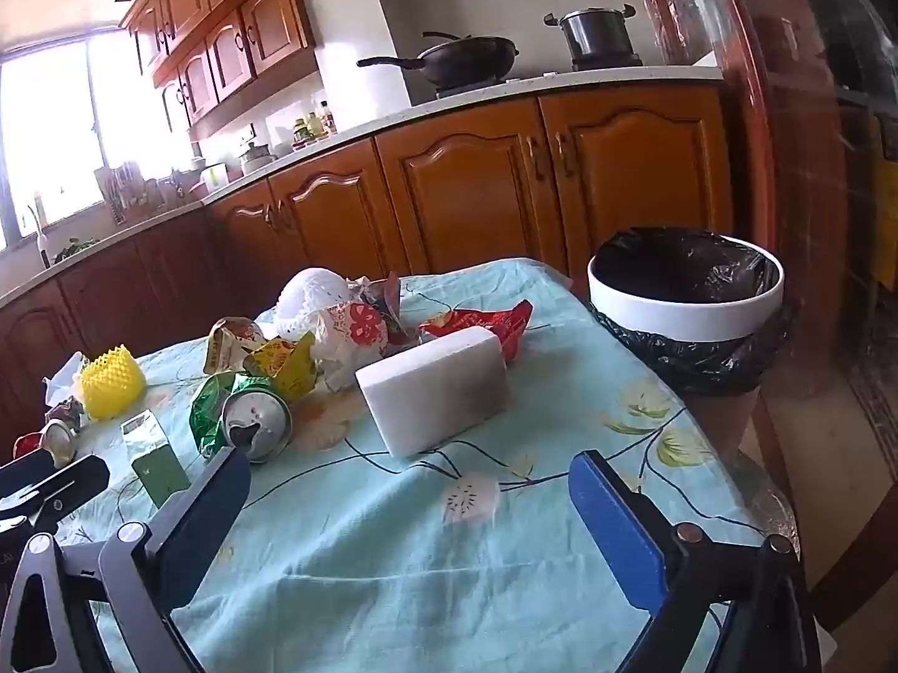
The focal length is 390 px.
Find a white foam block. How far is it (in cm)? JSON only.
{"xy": [432, 391], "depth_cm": 20.0}
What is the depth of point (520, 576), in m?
0.130
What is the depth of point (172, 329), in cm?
134.0
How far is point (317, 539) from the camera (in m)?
0.172
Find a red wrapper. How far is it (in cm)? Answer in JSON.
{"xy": [508, 326], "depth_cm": 26.5}
